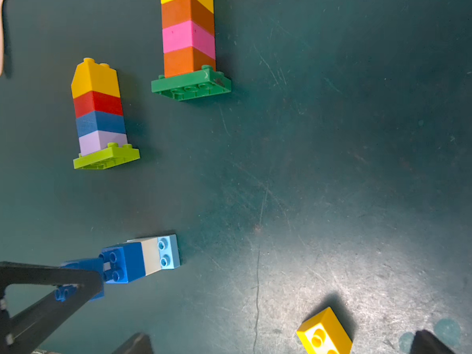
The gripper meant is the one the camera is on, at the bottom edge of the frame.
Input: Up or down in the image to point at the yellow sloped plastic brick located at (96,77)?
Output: up
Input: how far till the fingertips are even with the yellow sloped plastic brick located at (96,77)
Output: 236 mm
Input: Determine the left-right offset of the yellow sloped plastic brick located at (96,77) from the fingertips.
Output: 189 mm left
